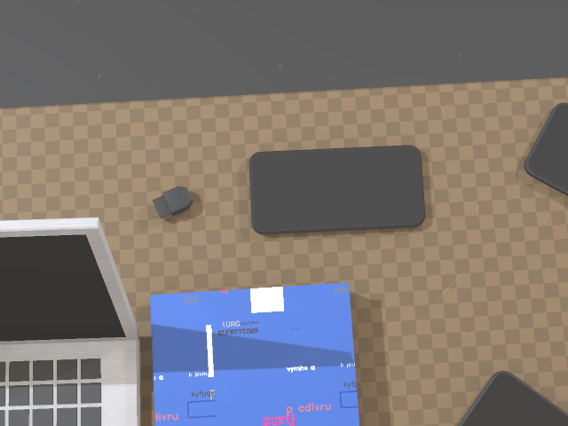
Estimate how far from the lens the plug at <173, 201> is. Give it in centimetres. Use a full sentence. By my estimate, the plug at <173, 201> is 84.2 cm from the camera.
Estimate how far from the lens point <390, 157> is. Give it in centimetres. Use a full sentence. By my estimate, point <390, 157> is 85.4 cm from the camera.
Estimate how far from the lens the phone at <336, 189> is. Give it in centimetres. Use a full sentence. By my estimate, the phone at <336, 189> is 84.9 cm from the camera.
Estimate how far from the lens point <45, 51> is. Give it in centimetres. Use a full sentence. By my estimate, point <45, 51> is 174.6 cm from the camera.
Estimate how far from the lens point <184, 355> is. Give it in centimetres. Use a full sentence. By my estimate, point <184, 355> is 80.5 cm from the camera.
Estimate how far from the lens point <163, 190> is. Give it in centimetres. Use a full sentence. By my estimate, point <163, 190> is 85.7 cm from the camera.
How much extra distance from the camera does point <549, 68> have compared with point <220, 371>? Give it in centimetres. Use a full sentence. Depth-wise, point <549, 68> exceeds point <220, 371> by 94.2 cm.
